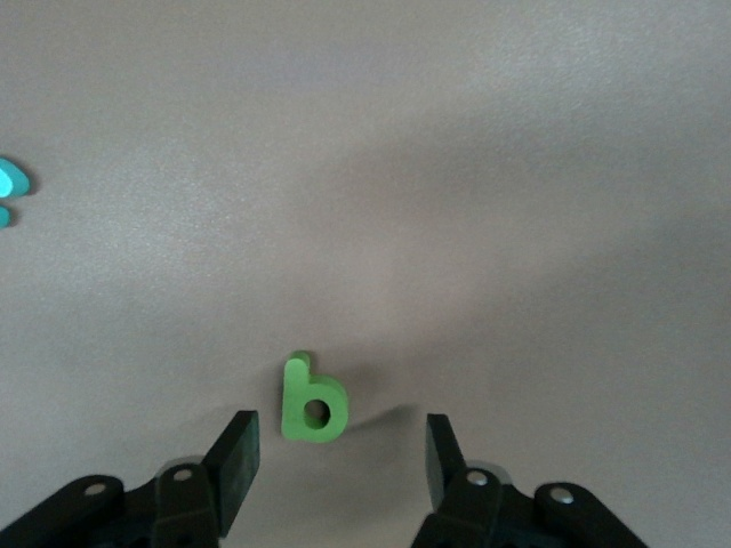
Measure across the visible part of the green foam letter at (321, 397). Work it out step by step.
Real span ≈ 2.3 cm
Endpoints: (283, 397), (347, 397)
Apparent span = 347 − 283 = 64 px
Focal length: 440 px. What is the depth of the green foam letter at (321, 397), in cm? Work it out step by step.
Distance from the camera = focal length × real span / apparent span = 440 × 2.3 / 64 = 15.8 cm
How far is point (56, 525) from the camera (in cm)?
9.2
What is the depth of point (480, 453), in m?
0.17
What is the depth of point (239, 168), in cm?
15.3
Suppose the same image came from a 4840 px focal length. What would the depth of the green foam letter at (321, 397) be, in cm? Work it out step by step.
Distance from the camera = focal length × real span / apparent span = 4840 × 2.3 / 64 = 173.9 cm
